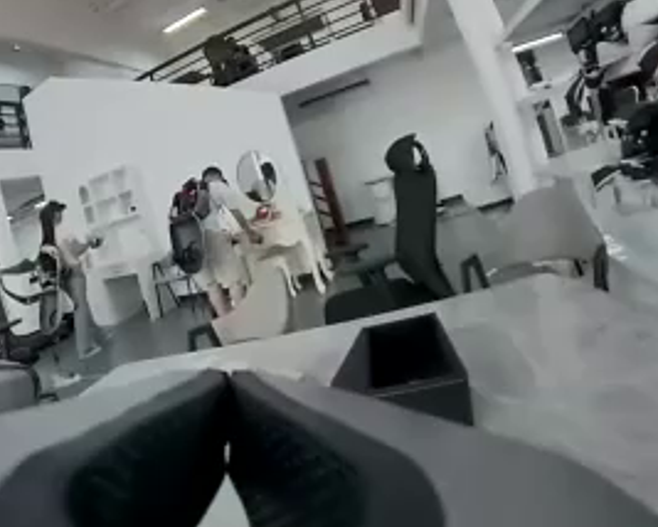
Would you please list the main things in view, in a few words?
Table, black open box, chairs, two people, mirror, shelves, railing, gripper
Tell me the distance from the viewpoint to the box @ (405,363).
2.2 ft
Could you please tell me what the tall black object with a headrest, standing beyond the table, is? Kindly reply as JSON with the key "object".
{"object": "office chair"}
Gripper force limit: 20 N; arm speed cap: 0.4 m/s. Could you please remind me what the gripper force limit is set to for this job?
20 N
What's the extra depth of the spot at (358,119) beyond the spot at (526,220)?
13.9 ft
Is the spot at (476,240) less than 9 ft from the camera?
nope
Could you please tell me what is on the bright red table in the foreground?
The table in the foreground is actually pale grey or white rather than red, and a black open-topped box is on it.
How far is the spot at (284,148) from me, looking through this camera?
12.6 ft
